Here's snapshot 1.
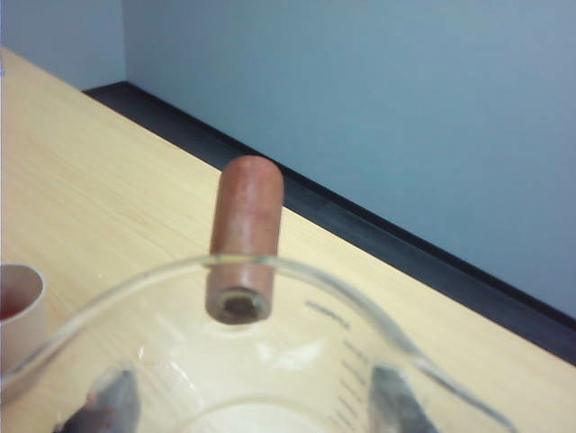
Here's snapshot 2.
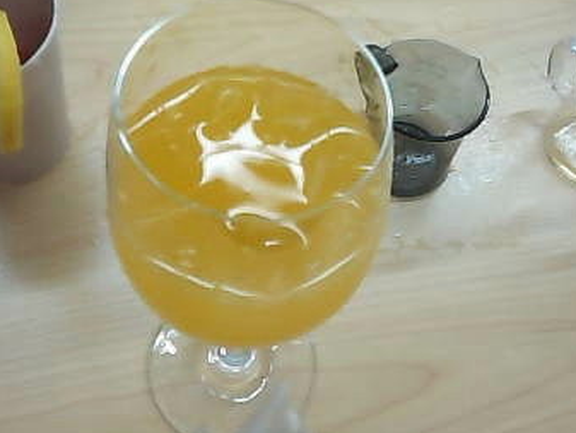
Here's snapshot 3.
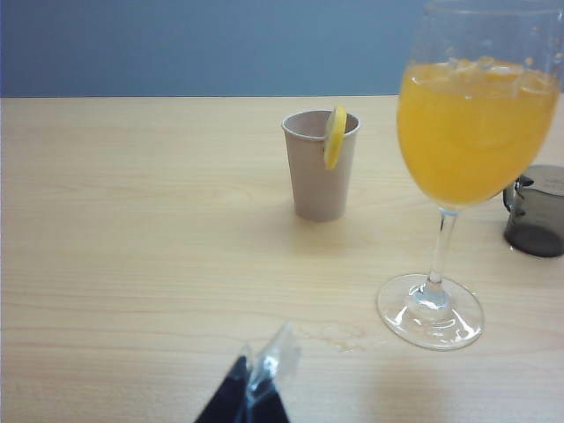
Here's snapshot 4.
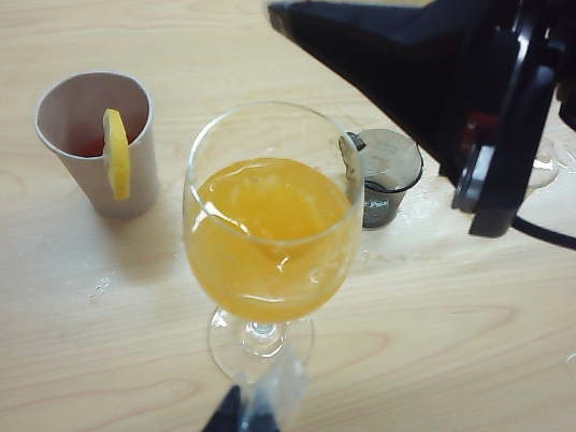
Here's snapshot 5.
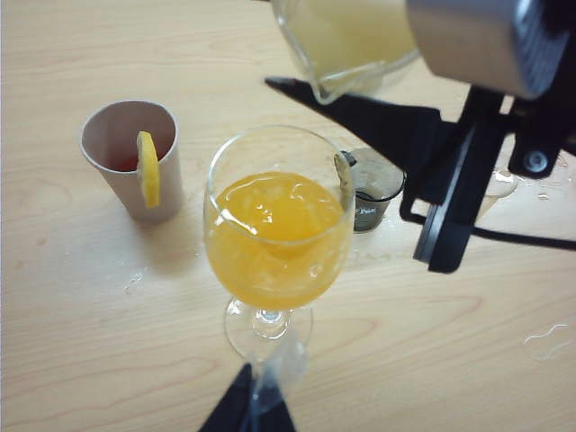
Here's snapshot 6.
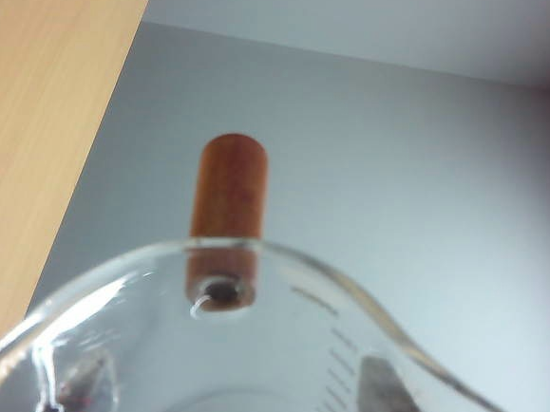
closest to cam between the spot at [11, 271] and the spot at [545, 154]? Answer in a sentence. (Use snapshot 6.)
The nearer to the camera, of the spot at [11, 271] and the spot at [545, 154], is the spot at [11, 271].
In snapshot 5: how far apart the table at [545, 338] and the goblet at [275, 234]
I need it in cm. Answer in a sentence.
Between the table at [545, 338] and the goblet at [275, 234], the distance is 30 centimetres.
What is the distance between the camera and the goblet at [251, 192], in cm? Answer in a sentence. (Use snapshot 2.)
Looking through the camera, the goblet at [251, 192] is about 19 centimetres away.
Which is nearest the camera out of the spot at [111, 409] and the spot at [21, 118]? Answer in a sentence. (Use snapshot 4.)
The nearer to the camera, of the spot at [111, 409] and the spot at [21, 118], is the spot at [111, 409].
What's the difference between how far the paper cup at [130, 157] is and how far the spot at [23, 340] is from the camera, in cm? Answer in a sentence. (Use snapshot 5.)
Measured from the camera, the paper cup at [130, 157] sits behind the spot at [23, 340] by 5 centimetres.
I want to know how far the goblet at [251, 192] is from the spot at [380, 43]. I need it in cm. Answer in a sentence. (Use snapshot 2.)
The 3D distance between the goblet at [251, 192] and the spot at [380, 43] comes to 28 centimetres.
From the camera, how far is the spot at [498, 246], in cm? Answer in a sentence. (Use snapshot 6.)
The estimated depth of the spot at [498, 246] from the camera is 187 centimetres.
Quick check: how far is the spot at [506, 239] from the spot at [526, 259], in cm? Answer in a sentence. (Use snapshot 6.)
Measured in 3D, the distance from the spot at [506, 239] to the spot at [526, 259] is 11 centimetres.
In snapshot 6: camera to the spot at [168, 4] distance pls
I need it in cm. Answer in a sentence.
The spot at [168, 4] sits 225 centimetres from the camera.
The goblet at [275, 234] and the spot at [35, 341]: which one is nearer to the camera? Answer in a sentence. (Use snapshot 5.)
Between the goblet at [275, 234] and the spot at [35, 341], the one closer to the camera is the goblet at [275, 234].
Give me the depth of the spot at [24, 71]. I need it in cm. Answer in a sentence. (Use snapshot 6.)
The depth at the spot at [24, 71] is 47 centimetres.
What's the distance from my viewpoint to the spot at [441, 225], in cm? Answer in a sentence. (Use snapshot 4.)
Judging by eye, the spot at [441, 225] is 40 centimetres from the camera.
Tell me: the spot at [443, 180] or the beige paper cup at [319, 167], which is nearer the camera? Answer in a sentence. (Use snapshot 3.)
Of the beige paper cup at [319, 167] and the spot at [443, 180], the one nearer the lens is the spot at [443, 180].
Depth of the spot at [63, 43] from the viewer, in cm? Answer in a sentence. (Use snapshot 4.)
The range from the camera to the spot at [63, 43] is 47 centimetres.
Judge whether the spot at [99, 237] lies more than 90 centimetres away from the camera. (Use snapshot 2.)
nope
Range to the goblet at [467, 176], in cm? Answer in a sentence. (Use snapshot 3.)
The camera is separated from the goblet at [467, 176] by 20 centimetres.
